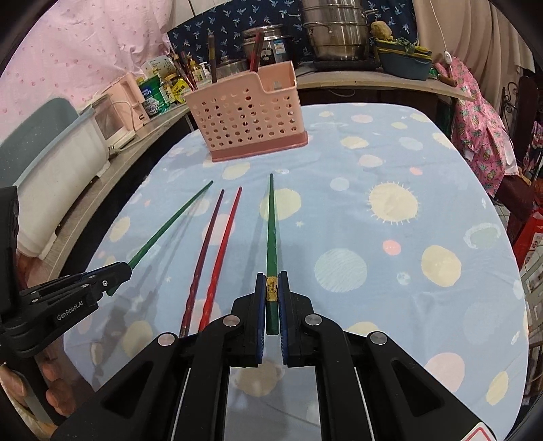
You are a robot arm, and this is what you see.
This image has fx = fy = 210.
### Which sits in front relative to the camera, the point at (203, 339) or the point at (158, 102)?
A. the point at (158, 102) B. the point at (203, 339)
B

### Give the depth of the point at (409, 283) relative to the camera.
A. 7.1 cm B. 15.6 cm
B

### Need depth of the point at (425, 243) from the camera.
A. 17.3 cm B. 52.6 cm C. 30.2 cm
A

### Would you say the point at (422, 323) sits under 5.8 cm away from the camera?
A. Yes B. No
B

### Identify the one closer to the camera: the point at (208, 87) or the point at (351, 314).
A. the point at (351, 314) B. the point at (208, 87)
A

